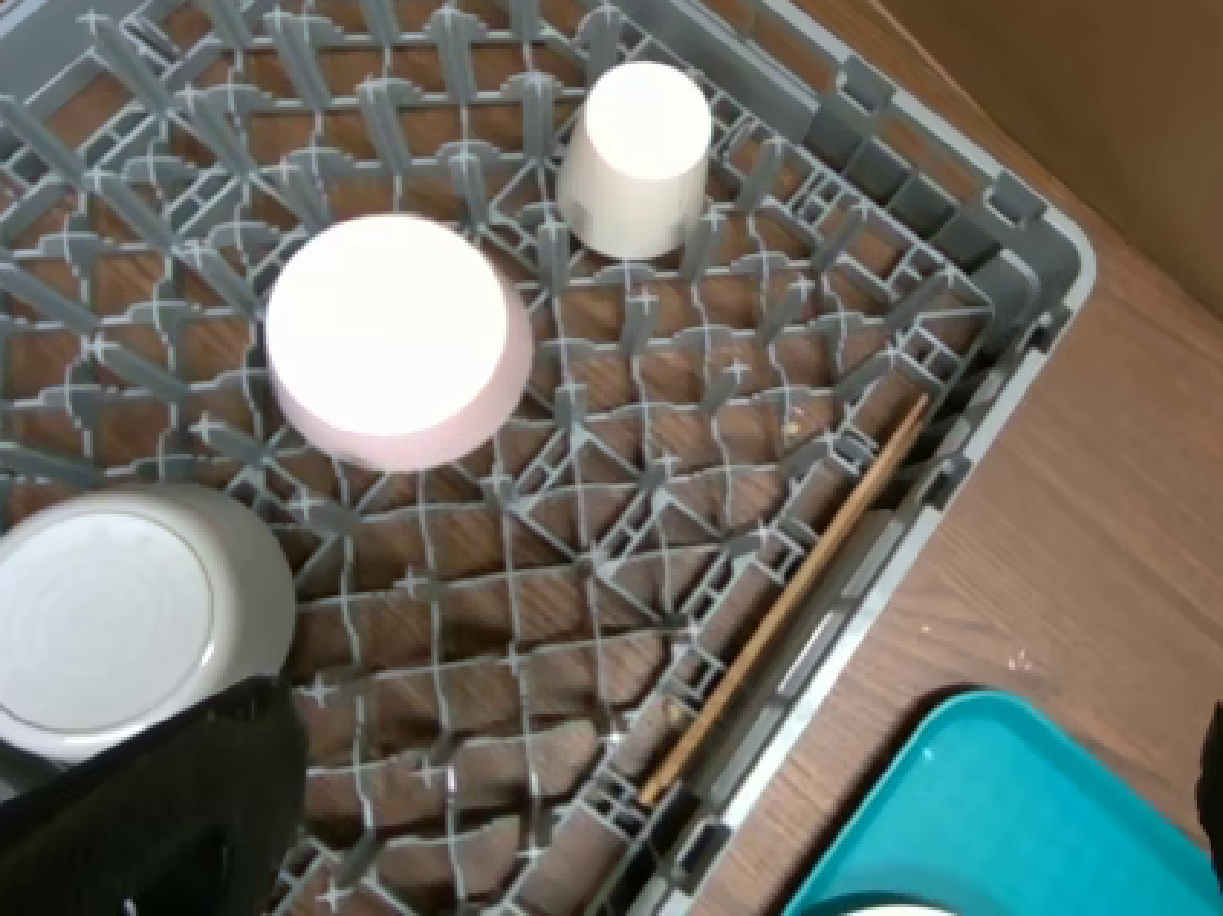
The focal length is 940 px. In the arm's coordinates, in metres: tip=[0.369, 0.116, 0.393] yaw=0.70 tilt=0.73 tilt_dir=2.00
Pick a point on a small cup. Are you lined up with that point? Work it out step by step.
Small cup: at (128, 611)
Spot straight below the gripper: (568, 646)
Gap right in the image ≈ -0.169 m
Gap up in the image ≈ 0.013 m
Image right, in the arm's axes = (cos(yaw), sin(yaw)) = (cos(0.70), sin(0.70)) = (0.765, 0.644)
Image up, in the arm's axes = (-sin(yaw), cos(yaw)) = (-0.644, 0.765)
Move = gap right * image right + gap up * image up = -0.169 * (0.765, 0.644) + 0.013 * (-0.644, 0.765) = (-0.138, -0.099) m
Goal = tip + move = (0.369, 0.116) + (-0.138, -0.099) = (0.231, 0.017) m
Distance to move = sqrt((-0.138)^2 + (-0.099)^2) = 0.170 m
Lined up (within 0.02 m)? 0.170 >= 0.02, so no
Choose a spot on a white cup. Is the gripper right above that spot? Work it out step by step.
White cup: at (397, 319)
Spot straight below the gripper: (568, 646)
Gap right in the image ≈ -0.083 m
Gap up in the image ≈ 0.136 m
Image right, in the arm's axes = (cos(yaw), sin(yaw)) = (cos(0.70), sin(0.70)) = (0.765, 0.644)
Image up, in the arm's axes = (-sin(yaw), cos(yaw)) = (-0.644, 0.765)
Move = gap right * image right + gap up * image up = -0.083 * (0.765, 0.644) + 0.136 * (-0.644, 0.765) = (-0.151, 0.051) m
Goal = tip + move = (0.369, 0.116) + (-0.151, 0.051) = (0.218, 0.167) m
Distance to move = sqrt((-0.151)^2 + 0.051^2) = 0.159 m
Lined up (within 0.02 m)? 0.159 >= 0.02, so no
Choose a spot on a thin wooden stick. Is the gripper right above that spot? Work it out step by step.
Thin wooden stick: at (891, 452)
Spot straight below the gripper: (568, 646)
Gap right in the image ≈ 0.165 m
Gap up in the image ≈ 0.103 m
Image right, in the arm's axes = (cos(yaw), sin(yaw)) = (cos(0.70), sin(0.70)) = (0.765, 0.644)
Image up, in the arm's axes = (-sin(yaw), cos(yaw)) = (-0.644, 0.765)
Move = gap right * image right + gap up * image up = 0.165 * (0.765, 0.644) + 0.103 * (-0.644, 0.765) = (0.060, 0.185) m
Goal = tip + move = (0.369, 0.116) + (0.060, 0.185) = (0.429, 0.301) m
Distance to move = sqrt(0.060^2 + 0.185^2) = 0.194 m
Lined up (within 0.02 m)? 0.194 >= 0.02, so no
